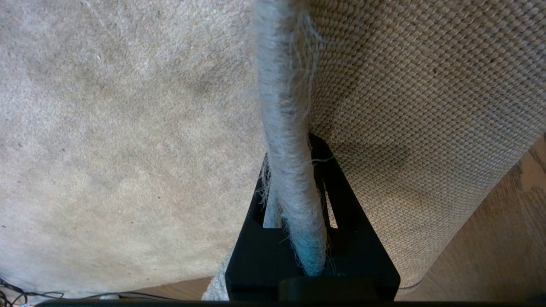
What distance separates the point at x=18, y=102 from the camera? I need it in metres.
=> Roughly 0.303m.
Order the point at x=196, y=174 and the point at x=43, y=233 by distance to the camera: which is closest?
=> The point at x=196, y=174 is closest.
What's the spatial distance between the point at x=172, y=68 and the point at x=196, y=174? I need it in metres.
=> 0.143m or so.
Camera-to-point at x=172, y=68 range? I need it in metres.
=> I'd say 0.250m.
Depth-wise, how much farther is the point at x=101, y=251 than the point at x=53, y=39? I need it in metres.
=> Close to 0.328m.
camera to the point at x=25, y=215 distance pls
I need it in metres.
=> It's about 0.500m away.
